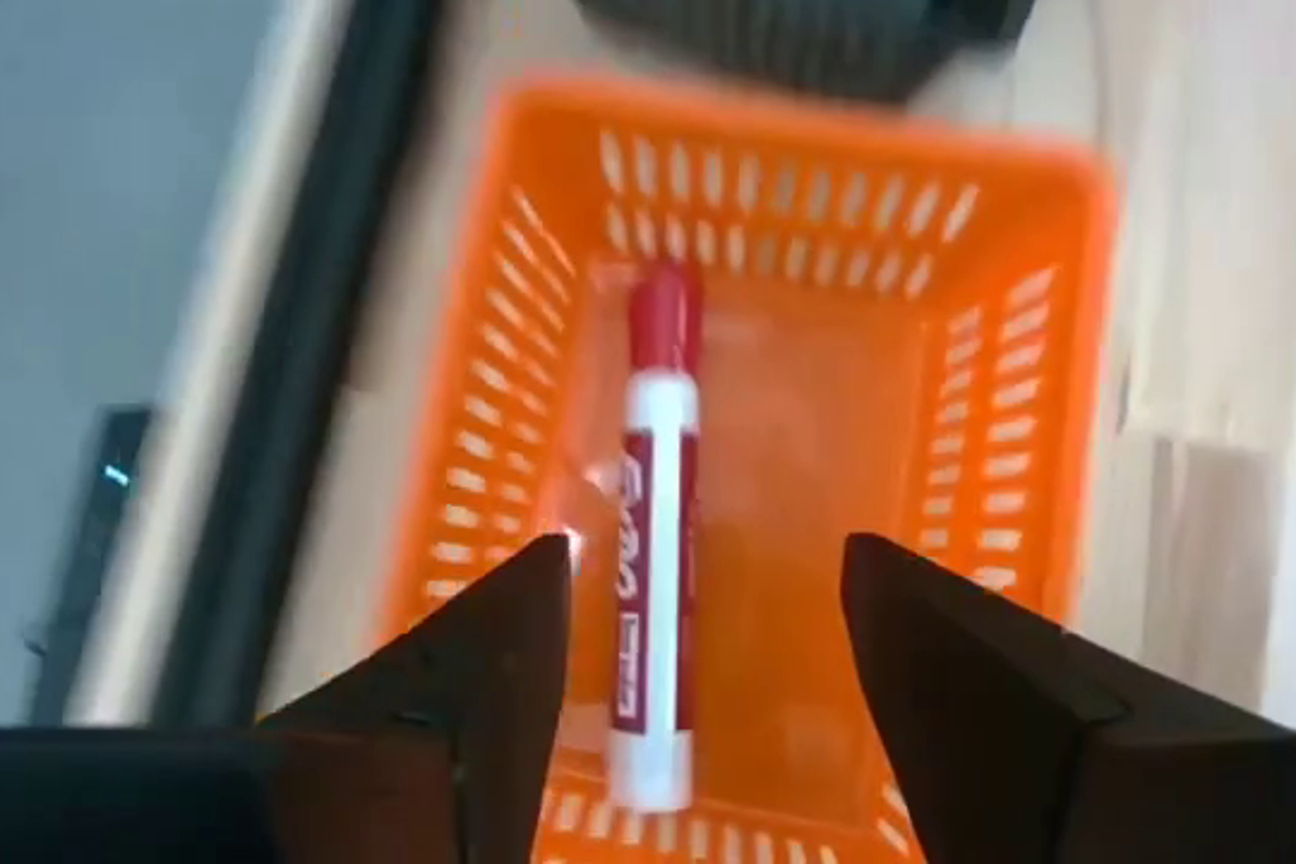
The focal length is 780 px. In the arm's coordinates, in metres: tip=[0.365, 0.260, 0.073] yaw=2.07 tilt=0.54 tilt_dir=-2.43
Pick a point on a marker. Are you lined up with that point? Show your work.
Marker: pixel (656, 502)
Where the gripper would land: (729, 576)
Error right in the image ≈ -0.014 m
Error up in the image ≈ 0.016 m
Image right, in the arm's axes = (cos(yaw), sin(yaw)) = (cos(2.07), sin(2.07)) = (-0.479, 0.878)
Image up, in the arm's axes = (-sin(yaw), cos(yaw)) = (-0.878, -0.479)
Move = error right × image right + error up × image up = -0.014 × (-0.479, 0.878) + 0.016 × (-0.878, -0.479) = (-0.007, -0.020) m
Target = tip + move = (0.365, 0.260) + (-0.007, -0.020) = (0.358, 0.240) m
Distance to move = √((-0.007)² + (-0.020)²) = 0.021 m
Lined up (within 0.02 m)? 0.021 ≥ 0.02, so no
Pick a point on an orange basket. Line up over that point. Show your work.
Orange basket: pixel (999, 361)
Where the gripper would land: (729, 576)
Error right in the image ≈ 0.056 m
Error up in the image ≈ 0.042 m
Image right, in the arm's axes = (cos(yaw), sin(yaw)) = (cos(2.07), sin(2.07)) = (-0.479, 0.878)
Image up, in the arm's axes = (-sin(yaw), cos(yaw)) = (-0.878, -0.479)
Move = error right × image right + error up × image up = 0.056 × (-0.479, 0.878) + 0.042 × (-0.878, -0.479) = (-0.064, 0.029) m
Target = tip + move = (0.365, 0.260) + (-0.064, 0.029) = (0.301, 0.289) m
Distance to move = √((-0.064)² + 0.029²) = 0.070 m
Lined up already (within 0.02 m)? 0.070 ≥ 0.02, so no
